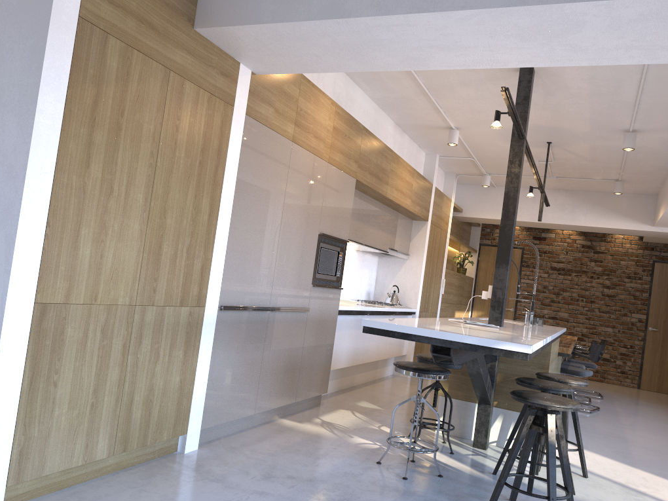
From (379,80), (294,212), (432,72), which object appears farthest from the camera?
(379,80)

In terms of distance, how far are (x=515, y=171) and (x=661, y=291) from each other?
21.7 feet

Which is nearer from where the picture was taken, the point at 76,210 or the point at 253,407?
the point at 76,210

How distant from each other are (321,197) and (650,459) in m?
3.37

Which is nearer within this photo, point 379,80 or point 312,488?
point 312,488

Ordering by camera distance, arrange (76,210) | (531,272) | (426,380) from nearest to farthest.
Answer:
1. (76,210)
2. (426,380)
3. (531,272)

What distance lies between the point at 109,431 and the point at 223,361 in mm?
908

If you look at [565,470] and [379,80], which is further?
[379,80]

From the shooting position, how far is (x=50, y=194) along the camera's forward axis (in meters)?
2.30

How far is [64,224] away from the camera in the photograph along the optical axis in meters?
2.37

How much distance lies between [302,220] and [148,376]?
1737mm

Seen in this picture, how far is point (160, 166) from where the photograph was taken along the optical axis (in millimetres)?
2854

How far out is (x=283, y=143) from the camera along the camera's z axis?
3.91m

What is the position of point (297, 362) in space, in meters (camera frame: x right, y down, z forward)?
(-0.28, 0.86, 4.43)

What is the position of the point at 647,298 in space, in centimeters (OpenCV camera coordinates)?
(516, 79, 956)

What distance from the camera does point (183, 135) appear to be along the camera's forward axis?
9.78ft

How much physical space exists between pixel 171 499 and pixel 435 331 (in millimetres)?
1434

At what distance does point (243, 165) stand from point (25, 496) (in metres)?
2.03

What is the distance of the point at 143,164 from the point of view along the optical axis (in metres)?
2.75

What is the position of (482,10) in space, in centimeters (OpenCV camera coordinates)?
(61, -98, 239)

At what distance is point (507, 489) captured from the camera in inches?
134

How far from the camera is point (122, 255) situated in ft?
8.78

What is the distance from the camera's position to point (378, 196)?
19.4 feet
